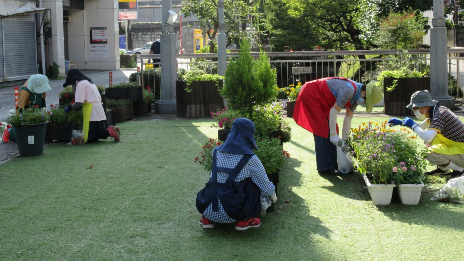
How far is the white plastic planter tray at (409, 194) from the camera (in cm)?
559.8
